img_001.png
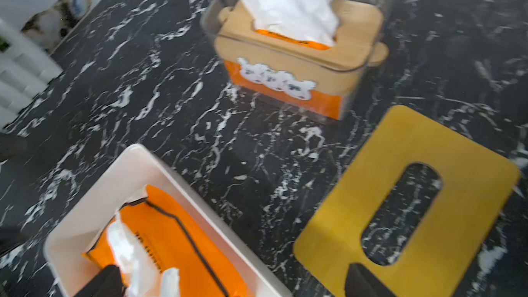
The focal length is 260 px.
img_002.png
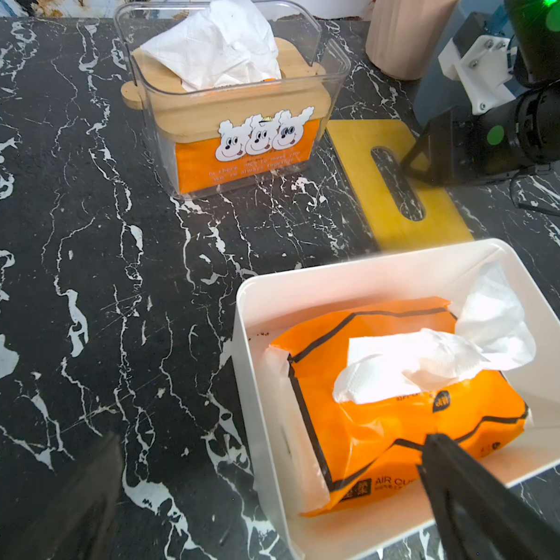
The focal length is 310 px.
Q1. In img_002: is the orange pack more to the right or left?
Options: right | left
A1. right

